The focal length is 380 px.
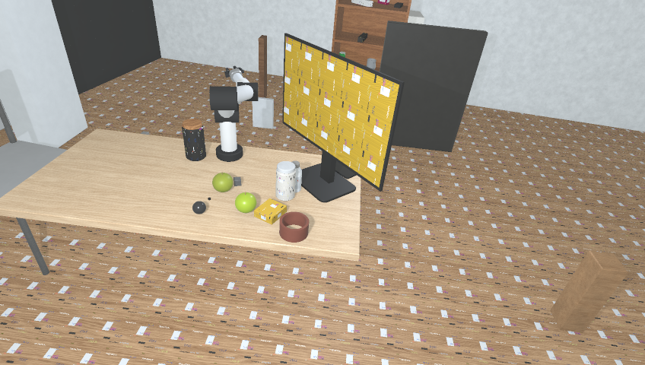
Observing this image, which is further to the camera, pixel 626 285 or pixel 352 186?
pixel 626 285

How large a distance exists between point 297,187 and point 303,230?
0.850 feet

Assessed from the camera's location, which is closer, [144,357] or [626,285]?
[144,357]

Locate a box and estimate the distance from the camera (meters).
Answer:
[270, 211], 1.227 meters

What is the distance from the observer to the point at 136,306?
1722 millimetres

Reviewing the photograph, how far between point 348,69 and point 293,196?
0.470m

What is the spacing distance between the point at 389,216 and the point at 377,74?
4.923ft

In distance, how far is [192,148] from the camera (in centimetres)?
145.6

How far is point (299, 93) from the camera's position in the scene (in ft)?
4.547

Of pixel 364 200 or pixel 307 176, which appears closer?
pixel 307 176

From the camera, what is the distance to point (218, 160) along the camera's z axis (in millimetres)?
1512

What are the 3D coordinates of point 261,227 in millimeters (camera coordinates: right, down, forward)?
(-195, 144, 1197)

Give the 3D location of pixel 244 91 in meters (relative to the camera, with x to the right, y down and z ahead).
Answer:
(-0.306, -0.357, 1.481)

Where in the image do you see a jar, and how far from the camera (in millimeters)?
(285, 180), 1269 millimeters

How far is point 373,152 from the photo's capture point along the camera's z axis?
45.54 inches

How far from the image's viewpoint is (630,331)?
72.11 inches

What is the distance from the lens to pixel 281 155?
158.7 centimetres

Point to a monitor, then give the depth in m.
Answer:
(339, 115), 1.237 m

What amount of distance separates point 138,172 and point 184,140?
0.674 ft

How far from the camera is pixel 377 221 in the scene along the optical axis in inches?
93.65
